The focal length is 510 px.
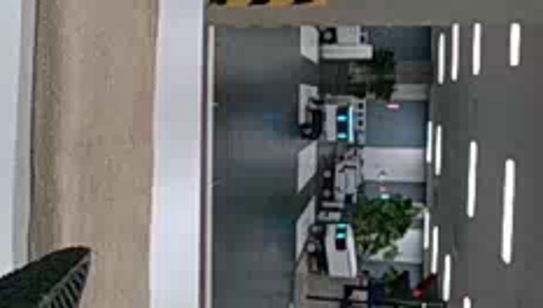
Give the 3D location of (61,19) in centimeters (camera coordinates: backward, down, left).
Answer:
(-33.9, -9.1, 14.1)

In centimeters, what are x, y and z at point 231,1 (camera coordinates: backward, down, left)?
(-218.9, -67.3, 17.2)

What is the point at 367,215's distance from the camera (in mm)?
9261

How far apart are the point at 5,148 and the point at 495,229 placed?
7543 mm

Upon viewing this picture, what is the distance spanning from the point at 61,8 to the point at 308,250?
7.536 metres

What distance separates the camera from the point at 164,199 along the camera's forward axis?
542 mm

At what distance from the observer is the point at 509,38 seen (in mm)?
6307

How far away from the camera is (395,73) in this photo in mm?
10479

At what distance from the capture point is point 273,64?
505.3 cm

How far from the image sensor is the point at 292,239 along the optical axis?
21.515 ft

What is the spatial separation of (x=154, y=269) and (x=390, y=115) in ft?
33.861

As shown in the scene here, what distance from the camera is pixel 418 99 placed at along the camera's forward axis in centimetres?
1034.1

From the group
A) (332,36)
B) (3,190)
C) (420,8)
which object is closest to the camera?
(3,190)

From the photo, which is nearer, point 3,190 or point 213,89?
point 3,190

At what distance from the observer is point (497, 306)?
662.2cm

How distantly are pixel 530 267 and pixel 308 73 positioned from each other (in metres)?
3.947

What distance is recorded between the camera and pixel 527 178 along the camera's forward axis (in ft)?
17.889

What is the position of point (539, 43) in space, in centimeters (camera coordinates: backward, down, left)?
(-506.0, -115.3, -279.4)

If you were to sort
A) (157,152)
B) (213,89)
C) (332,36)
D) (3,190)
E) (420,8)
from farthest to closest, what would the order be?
(332,36)
(213,89)
(420,8)
(157,152)
(3,190)

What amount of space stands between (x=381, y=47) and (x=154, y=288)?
1056.8 cm

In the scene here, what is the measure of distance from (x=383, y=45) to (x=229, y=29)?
7.574 meters

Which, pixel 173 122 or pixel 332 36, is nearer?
pixel 173 122

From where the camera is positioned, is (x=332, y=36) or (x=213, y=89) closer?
(x=213, y=89)
